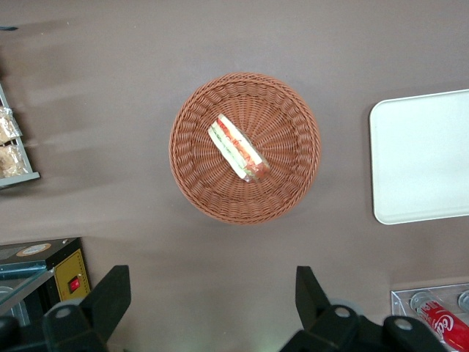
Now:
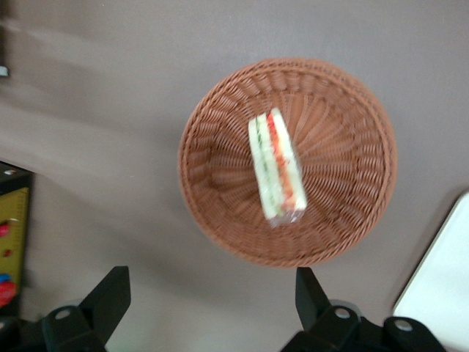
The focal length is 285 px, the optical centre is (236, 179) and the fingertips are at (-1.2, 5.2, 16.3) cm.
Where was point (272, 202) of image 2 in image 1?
[240, 167]
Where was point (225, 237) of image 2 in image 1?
[229, 215]
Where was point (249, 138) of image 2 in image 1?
[212, 140]
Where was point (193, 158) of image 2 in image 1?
[183, 170]
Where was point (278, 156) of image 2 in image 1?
[233, 140]
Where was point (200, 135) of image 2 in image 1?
[180, 153]
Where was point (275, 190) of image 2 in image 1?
[239, 160]
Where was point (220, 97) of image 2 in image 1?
[182, 123]
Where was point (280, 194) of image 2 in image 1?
[243, 161]
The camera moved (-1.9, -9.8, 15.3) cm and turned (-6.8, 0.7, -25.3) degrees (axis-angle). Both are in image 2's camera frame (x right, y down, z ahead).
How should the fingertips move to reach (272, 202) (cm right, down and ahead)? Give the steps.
Match in image 1: (240, 167)
Lens distortion: small
With the camera's turn undone = (240, 167) rotated by (6.8, -0.7, 25.3) degrees = (249, 136)
Disparity in y = 136 - 202 = -66 px
Pixels from centre = 136 - 179 = -43 px
Depth = (focal length × move down - pixels from centre × move ahead) / disparity = (285 × (-9.8) - (-43) × 15.3) / (-66) = (-2793 - (-657.9)) / (-66) = -2135.1 / (-66) = 32.4 cm
Right of the camera = (x - centre x) × depth / focal length = (272 - 236) × 32.4 / 285 = 4.1 cm
Down from the camera = (y - centre y) × depth / focal length = (202 - 179) × 32.4 / 285 = 2.6 cm
From the fingertips = (right, down, depth) - fingertips = (4.1, 2.6, 32.4) - (-1.2, 5.2, 16.3) = (5.3, -2.6, 16.1) cm
Between the fingers? no
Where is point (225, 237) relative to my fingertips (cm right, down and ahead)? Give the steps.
Match in image 1: (229, 215)
Lens distortion: small
With the camera's turn undone = (229, 215) rotated by (6.8, -0.7, 25.3) degrees = (218, 175)
Disparity in y = 175 - 237 = -62 px
Pixels from centre = 175 - 179 = -4 px
Depth = (focal length × move down - pixels from centre × move ahead) / disparity = (285 × (-9.8) - (-4) × 15.3) / (-62) = (-2793 - (-61.2)) / (-62) = -2731.8 / (-62) = 44.1 cm
Right of the camera = (x - centre x) × depth / focal length = (225 - 236) × 44.1 / 285 = -1.7 cm
Down from the camera = (y - centre y) × depth / focal length = (237 - 179) × 44.1 / 285 = 9.0 cm
From the fingertips = (right, down, depth) - fingertips = (-1.7, 9.0, 44.1) - (-1.2, 5.2, 16.3) = (-0.5, 3.8, 27.8) cm
Between the fingers? no
